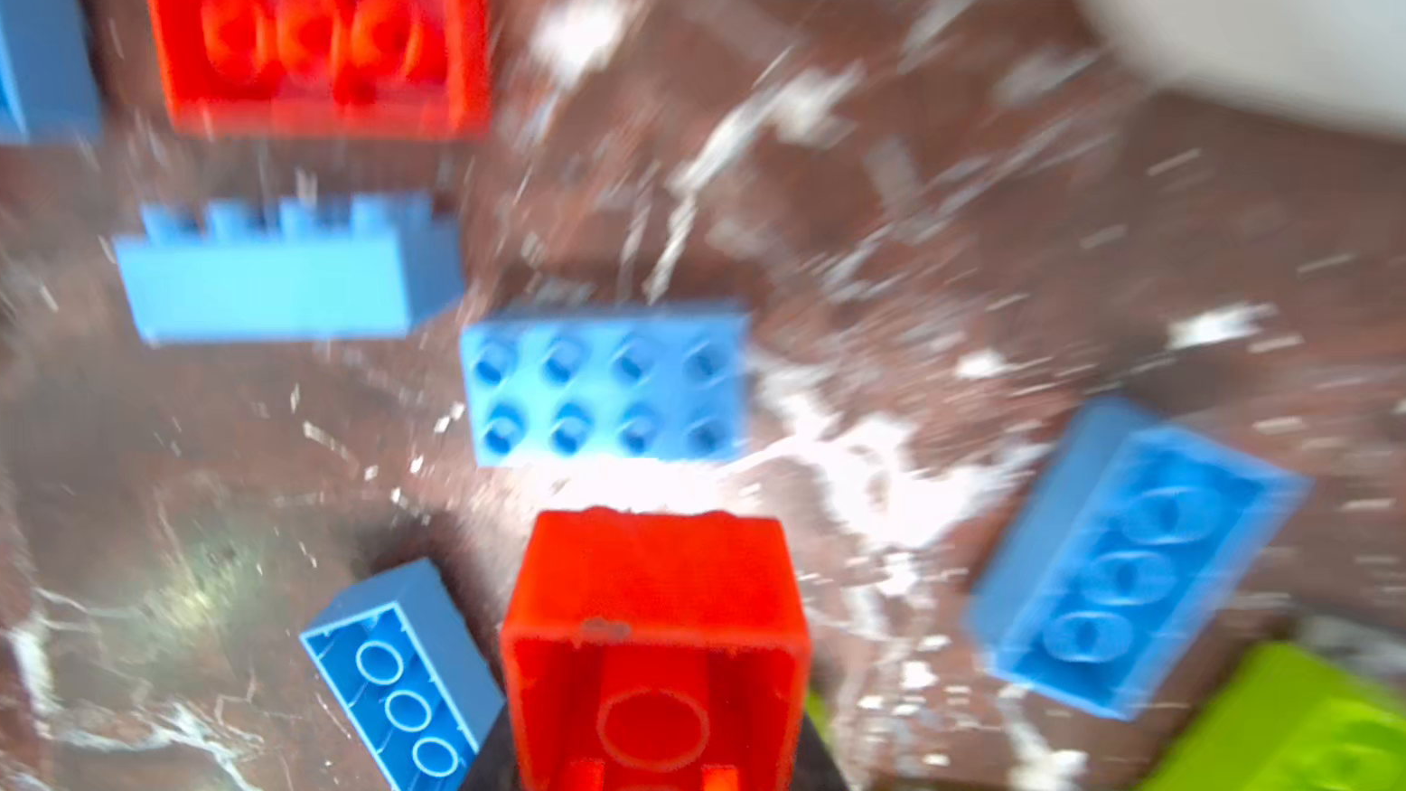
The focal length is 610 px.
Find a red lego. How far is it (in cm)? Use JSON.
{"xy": [675, 776], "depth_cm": 7.4}
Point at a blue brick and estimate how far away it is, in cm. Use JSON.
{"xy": [1145, 524], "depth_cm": 13.6}
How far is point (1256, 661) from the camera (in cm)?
15.8
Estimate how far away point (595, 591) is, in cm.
6.7
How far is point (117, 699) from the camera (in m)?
0.213
